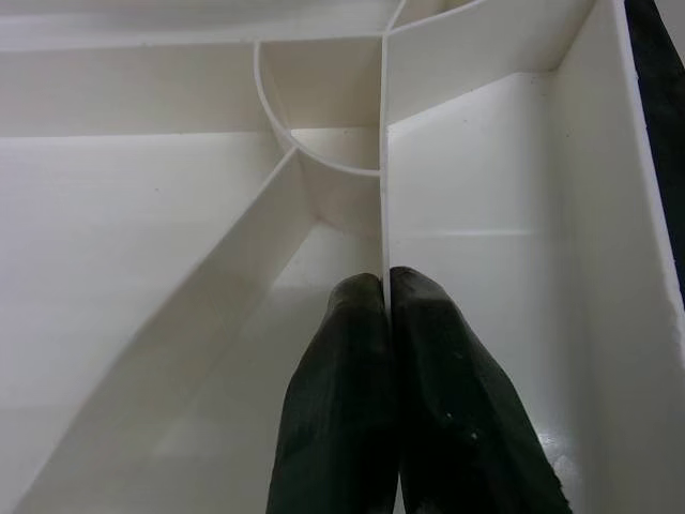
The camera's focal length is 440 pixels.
The spot at pixel [634, 163] lies at roughly 10 centimeters from the camera.
The spot at pixel [538, 135] sits 13 centimeters from the camera.
The straight-line distance between the spot at pixel [623, 93] and the spot at pixel [341, 222] is 8 centimeters.
A string stretched from the spot at pixel [547, 200] to the spot at pixel [213, 347] would measure 10 centimeters.
The estimated depth of the spot at pixel [341, 222] from the camera is 12 centimeters.
The image puts the spot at pixel [623, 93] at a depth of 11 centimeters.
Along the camera's viewing axis, the spot at pixel [300, 285] is 12 centimeters out.
The actual distance between the spot at pixel [634, 163] and the spot at pixel [300, 285] is close to 9 centimeters.
